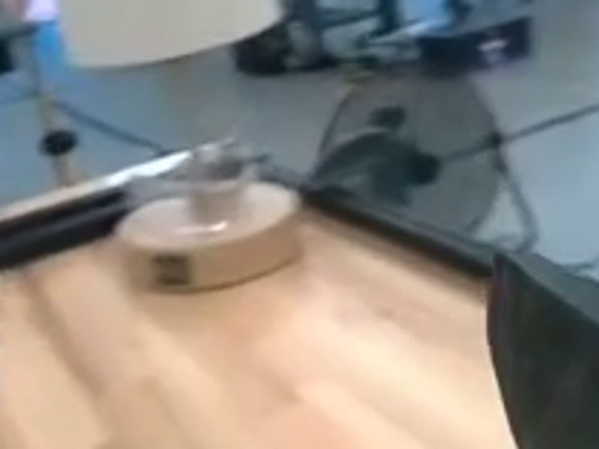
* **the spot at <148, 274> depth estimate:** 67 cm.
* **farther-by the spot at <502, 35> vs the spot at <522, 441>:** 466 cm.
* **the spot at <280, 105> vs the spot at <476, 156> nearer camera:** The spot at <476, 156>.
* **the spot at <522, 441>–the spot at <378, 38> distance:** 491 cm.
* **distance camera to the spot at <491, 246>:** 63 cm.
* **distance between the spot at <148, 274> and the spot at <491, 246>:** 24 cm.
* **point-to-point distance the spot at <280, 105>–the spot at <476, 156>:** 207 cm.
